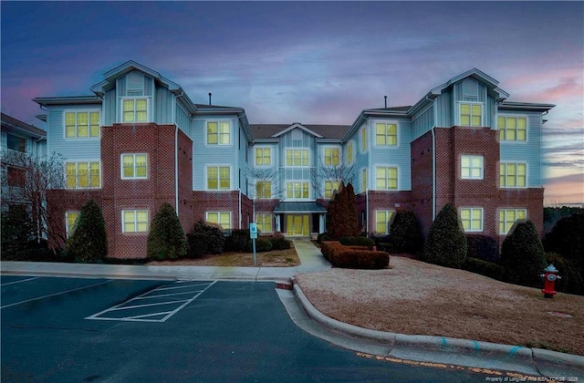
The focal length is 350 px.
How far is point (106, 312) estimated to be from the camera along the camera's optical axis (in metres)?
8.70

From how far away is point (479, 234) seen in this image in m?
21.5

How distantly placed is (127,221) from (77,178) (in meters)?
4.62

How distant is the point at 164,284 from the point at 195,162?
1229 cm

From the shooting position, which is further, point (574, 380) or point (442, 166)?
point (442, 166)

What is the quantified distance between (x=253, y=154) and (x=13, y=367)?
2733cm

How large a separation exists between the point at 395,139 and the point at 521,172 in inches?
331

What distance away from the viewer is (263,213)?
31.3 m

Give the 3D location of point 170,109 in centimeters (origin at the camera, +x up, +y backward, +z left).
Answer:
(471, -2041, 703)

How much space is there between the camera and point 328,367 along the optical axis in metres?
5.25

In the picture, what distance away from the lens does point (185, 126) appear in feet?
74.6

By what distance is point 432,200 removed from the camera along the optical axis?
72.3 ft

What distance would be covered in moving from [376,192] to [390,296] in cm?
1621

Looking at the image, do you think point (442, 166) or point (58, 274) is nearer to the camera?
point (58, 274)

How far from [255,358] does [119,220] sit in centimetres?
1681

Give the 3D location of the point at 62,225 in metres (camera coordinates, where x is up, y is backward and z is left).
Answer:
(-1.98, -20.42, 13.25)

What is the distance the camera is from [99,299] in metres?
10.3

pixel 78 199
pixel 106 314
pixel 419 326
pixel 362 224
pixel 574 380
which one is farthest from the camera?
pixel 362 224

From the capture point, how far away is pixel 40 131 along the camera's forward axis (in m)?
29.2

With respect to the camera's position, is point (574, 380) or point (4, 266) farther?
point (4, 266)

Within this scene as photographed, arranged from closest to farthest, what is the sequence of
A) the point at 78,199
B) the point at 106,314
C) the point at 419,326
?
the point at 419,326 < the point at 106,314 < the point at 78,199

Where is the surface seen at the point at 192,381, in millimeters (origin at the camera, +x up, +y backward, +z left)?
(-2601, -4836, 1354)

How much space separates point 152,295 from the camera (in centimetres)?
1098
